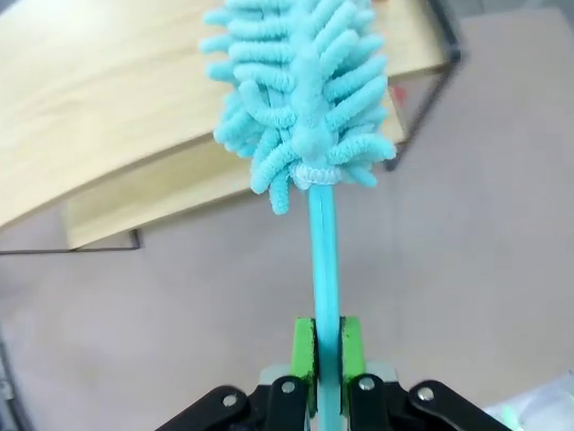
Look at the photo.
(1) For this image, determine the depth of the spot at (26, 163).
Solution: 24.9 cm
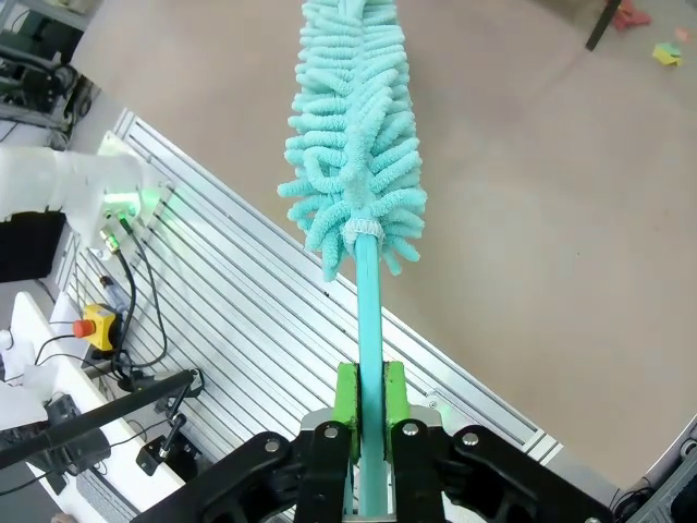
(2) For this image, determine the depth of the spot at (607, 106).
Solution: 31.9 cm
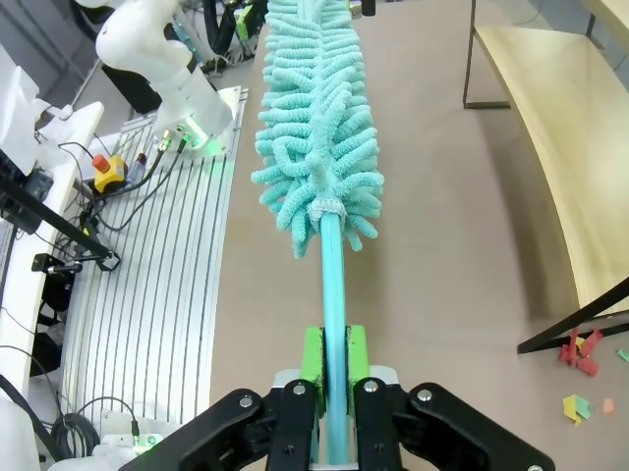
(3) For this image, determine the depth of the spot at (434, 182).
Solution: 46.1 cm
